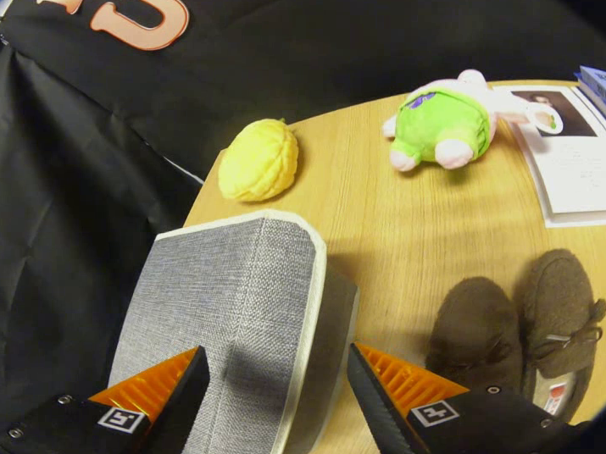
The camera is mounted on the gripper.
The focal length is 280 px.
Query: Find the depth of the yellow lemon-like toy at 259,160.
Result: Maybe 0.429 m.
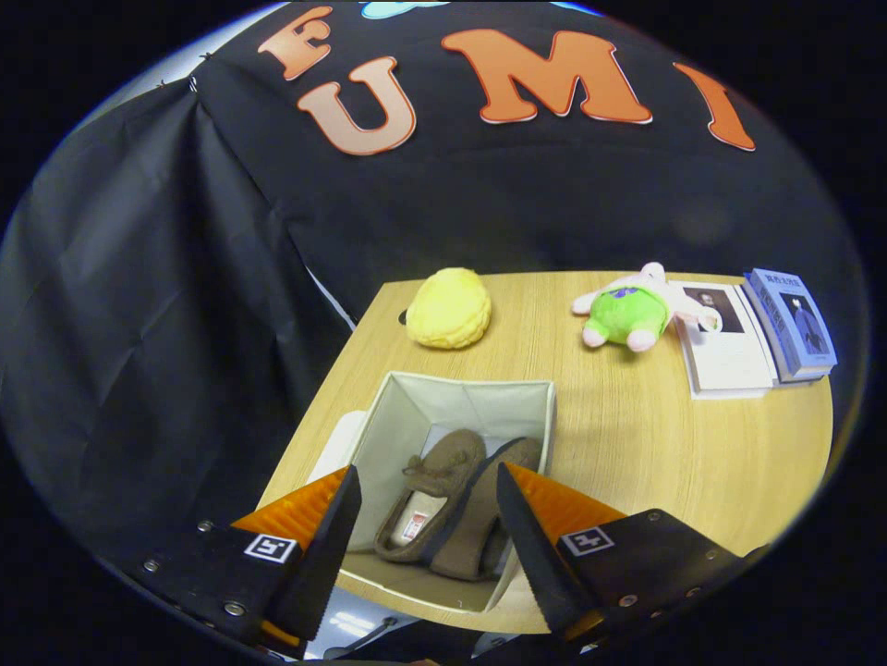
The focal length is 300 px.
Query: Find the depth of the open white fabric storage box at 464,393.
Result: Maybe 0.311 m.
